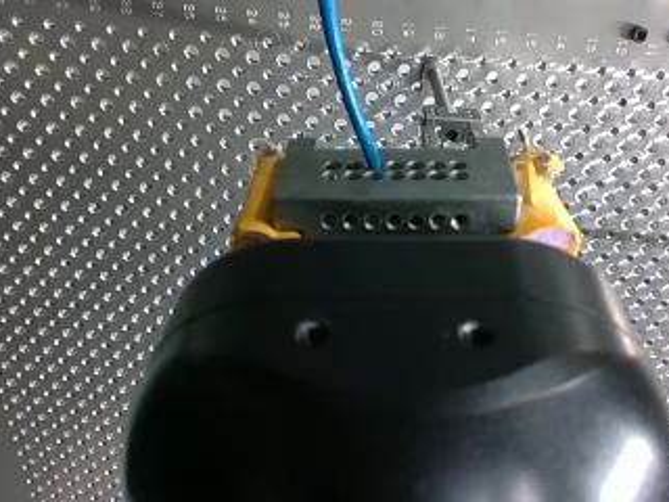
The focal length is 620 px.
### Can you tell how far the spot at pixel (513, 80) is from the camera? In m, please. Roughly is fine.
Roughly 0.42 metres.

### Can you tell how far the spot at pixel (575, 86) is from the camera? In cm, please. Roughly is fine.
It's 42 centimetres away.

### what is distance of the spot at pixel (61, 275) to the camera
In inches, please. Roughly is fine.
20 inches.

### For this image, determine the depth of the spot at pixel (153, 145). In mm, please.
I'd estimate 456 millimetres.

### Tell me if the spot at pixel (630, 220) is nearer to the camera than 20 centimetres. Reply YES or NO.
NO

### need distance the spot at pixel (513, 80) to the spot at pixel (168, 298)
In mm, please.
That's roughly 318 millimetres.

